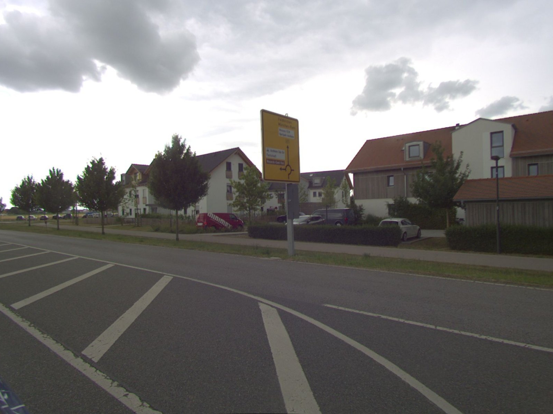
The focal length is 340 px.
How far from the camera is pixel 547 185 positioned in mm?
17008

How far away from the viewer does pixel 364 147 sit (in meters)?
41.5

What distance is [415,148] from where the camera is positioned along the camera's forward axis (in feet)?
112

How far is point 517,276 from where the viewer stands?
9559 millimetres

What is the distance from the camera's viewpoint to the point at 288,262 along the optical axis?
34.6ft

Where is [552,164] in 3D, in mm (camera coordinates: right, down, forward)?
(21122, -3215, 27311)

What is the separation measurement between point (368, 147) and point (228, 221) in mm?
18740

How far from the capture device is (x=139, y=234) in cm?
3322

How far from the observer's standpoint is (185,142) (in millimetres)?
23351

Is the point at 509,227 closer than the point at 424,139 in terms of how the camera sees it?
Yes

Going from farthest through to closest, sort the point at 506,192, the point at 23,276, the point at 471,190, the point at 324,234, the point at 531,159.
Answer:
the point at 531,159
the point at 324,234
the point at 471,190
the point at 506,192
the point at 23,276

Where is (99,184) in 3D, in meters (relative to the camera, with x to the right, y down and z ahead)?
(-15.62, -1.93, 29.84)

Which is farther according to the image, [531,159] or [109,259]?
[531,159]

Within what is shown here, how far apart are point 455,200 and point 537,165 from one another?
15446mm

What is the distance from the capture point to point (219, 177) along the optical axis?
45081 mm

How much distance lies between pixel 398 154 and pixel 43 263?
33.6m

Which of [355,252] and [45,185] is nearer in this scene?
[355,252]

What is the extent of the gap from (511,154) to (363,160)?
13731 mm

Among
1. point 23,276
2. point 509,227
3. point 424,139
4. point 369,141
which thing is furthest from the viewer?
point 369,141

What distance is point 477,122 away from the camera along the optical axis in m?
30.6

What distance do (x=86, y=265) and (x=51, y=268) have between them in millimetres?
877

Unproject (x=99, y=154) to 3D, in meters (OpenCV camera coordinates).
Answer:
(-16.16, -4.66, 30.81)

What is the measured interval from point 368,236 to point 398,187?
16.7 meters
